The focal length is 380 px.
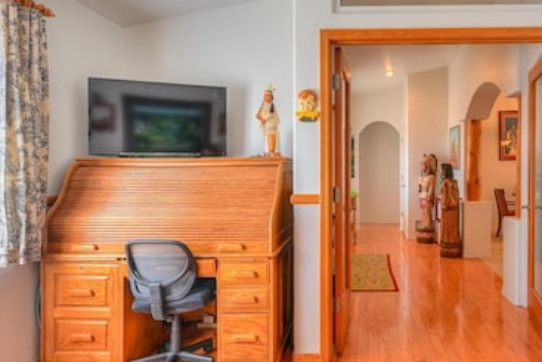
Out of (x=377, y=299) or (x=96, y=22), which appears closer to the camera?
(x=96, y=22)

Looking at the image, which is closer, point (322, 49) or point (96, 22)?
point (322, 49)

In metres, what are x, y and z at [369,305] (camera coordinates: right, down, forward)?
(0.93, 1.13, 3.48)

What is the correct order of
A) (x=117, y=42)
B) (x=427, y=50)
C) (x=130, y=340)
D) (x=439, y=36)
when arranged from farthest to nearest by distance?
(x=427, y=50), (x=117, y=42), (x=130, y=340), (x=439, y=36)

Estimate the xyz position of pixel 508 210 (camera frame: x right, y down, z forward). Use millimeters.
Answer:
(4308, 530, 6381)

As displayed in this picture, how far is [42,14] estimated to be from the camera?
7.87 ft

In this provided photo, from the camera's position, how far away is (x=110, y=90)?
2.83m

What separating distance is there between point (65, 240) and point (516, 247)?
357 centimetres

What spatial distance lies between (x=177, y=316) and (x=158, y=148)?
1.19m

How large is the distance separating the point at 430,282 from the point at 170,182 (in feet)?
9.81

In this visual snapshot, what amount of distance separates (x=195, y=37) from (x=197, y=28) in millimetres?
77

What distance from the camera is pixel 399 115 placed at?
7438 mm

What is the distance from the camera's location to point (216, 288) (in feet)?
8.07

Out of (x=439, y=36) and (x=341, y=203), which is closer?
(x=439, y=36)

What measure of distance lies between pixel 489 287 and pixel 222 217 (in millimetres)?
3069

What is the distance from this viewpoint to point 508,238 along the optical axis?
340 centimetres

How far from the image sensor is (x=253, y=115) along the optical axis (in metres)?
3.20

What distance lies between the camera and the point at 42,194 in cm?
247

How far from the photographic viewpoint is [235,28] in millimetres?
3193

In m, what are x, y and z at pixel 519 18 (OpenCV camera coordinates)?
(1.56, -1.02, 2.12)

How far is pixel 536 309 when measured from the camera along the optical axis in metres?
2.73

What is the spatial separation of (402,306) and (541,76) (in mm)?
2261

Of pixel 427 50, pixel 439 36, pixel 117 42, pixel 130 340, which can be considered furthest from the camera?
pixel 427 50
